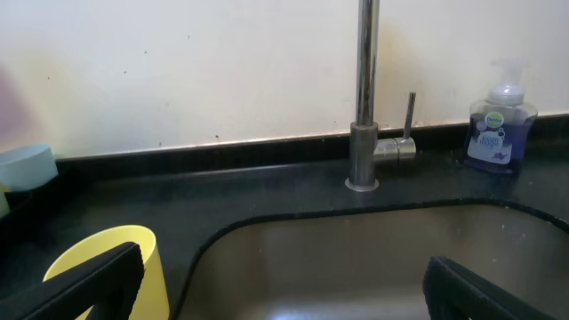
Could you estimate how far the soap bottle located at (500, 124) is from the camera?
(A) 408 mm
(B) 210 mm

(A)

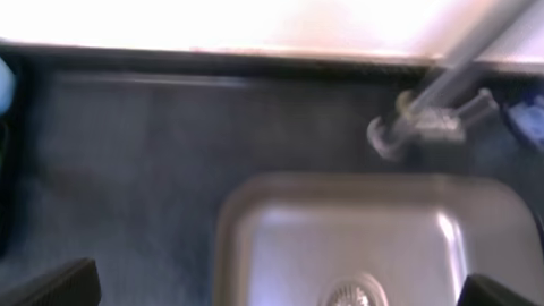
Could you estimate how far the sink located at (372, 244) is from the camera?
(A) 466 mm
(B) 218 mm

(A)

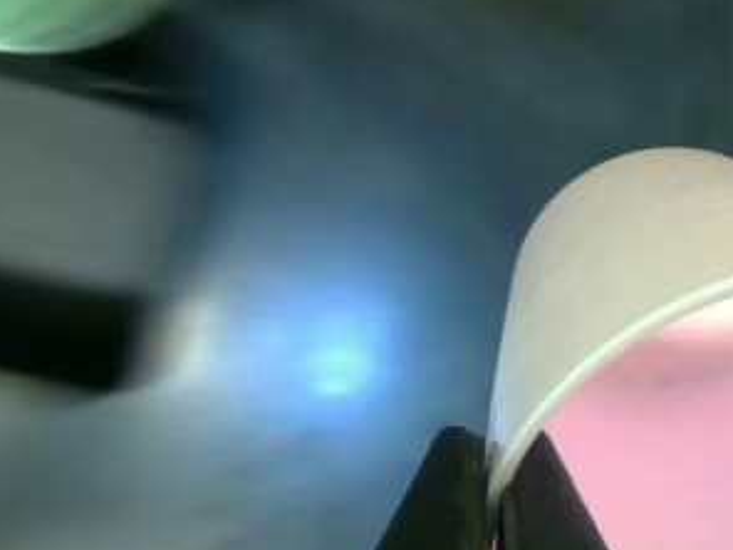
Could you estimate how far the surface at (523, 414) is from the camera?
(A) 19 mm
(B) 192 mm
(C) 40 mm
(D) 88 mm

(D)

